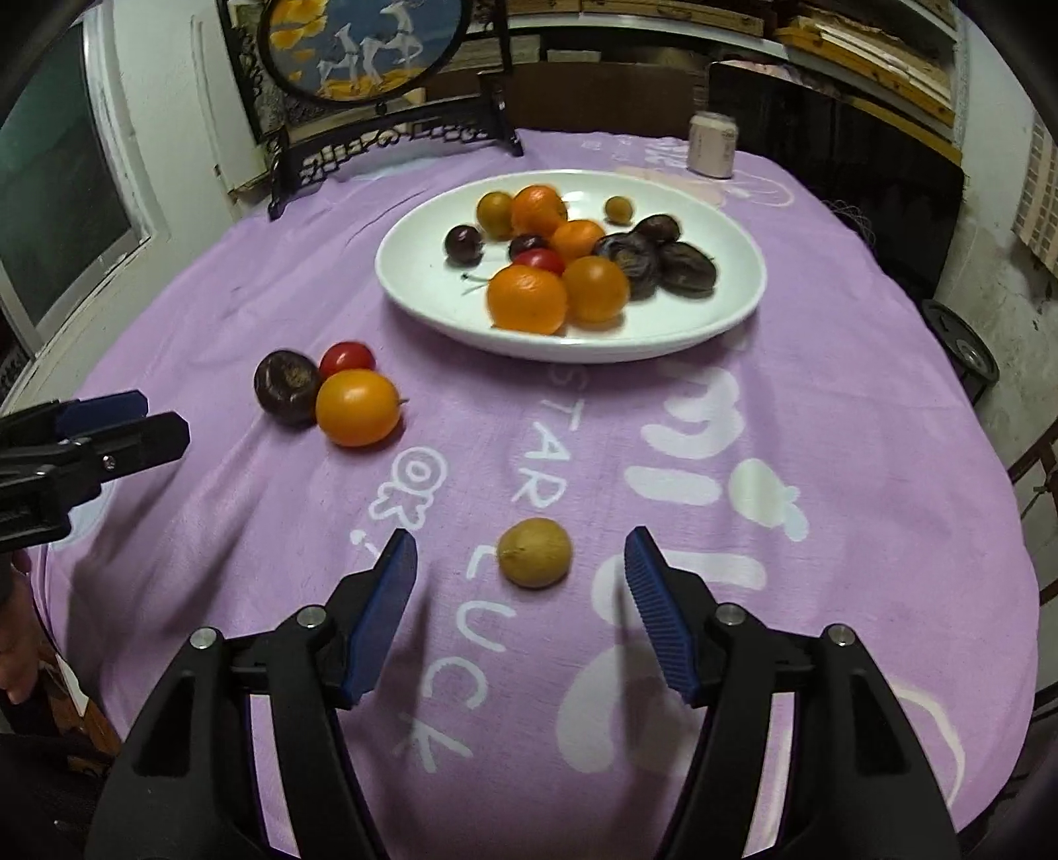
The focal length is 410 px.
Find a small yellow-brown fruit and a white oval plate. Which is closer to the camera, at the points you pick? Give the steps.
Small yellow-brown fruit: at (535, 553), depth ~ 12.7 cm
White oval plate: at (424, 290), depth ~ 24.1 cm
Compare the depths: 12.7 < 24.1
Closer: small yellow-brown fruit
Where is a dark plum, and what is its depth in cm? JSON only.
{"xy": [286, 386], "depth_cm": 18.0}
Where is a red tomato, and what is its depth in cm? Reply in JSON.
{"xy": [345, 359], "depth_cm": 18.9}
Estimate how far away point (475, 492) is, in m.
0.17
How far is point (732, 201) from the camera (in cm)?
34.6
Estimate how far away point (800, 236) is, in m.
0.29
